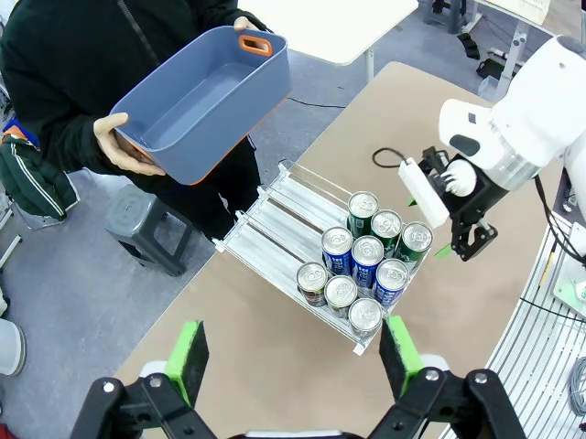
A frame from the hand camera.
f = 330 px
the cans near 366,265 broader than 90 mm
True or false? False.
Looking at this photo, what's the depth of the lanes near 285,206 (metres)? Looks like 0.727 m.
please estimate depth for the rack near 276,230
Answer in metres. About 0.705 m.
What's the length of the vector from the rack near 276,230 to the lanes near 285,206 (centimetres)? The distance is about 6.0 cm.
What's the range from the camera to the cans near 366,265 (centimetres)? Looks like 49.9 cm.
